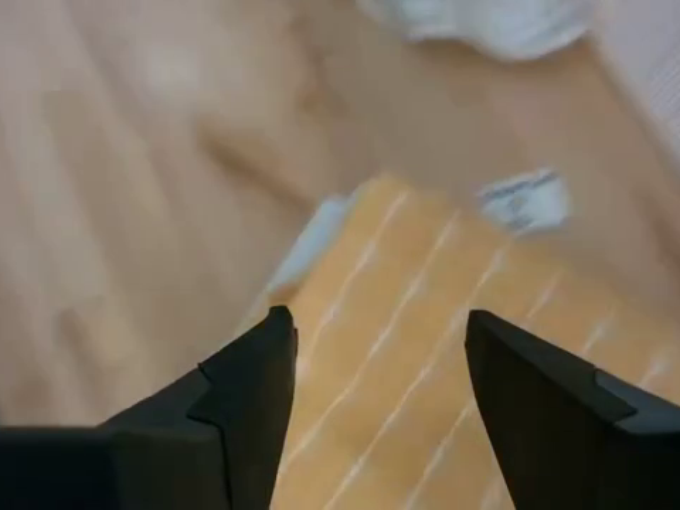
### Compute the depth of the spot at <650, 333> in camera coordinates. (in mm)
From the lens, the spot at <650, 333> is about 258 mm away.

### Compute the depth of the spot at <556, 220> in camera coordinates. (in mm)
From the lens, the spot at <556, 220> is about 276 mm away.

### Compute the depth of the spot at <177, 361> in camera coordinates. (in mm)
From the lens, the spot at <177, 361> is about 292 mm away.

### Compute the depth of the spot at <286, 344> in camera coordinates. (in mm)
From the lens, the spot at <286, 344> is about 91 mm away.

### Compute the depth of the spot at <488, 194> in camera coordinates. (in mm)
From the lens, the spot at <488, 194> is about 285 mm away.

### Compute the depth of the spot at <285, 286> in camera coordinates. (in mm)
From the lens, the spot at <285, 286> is about 280 mm away.

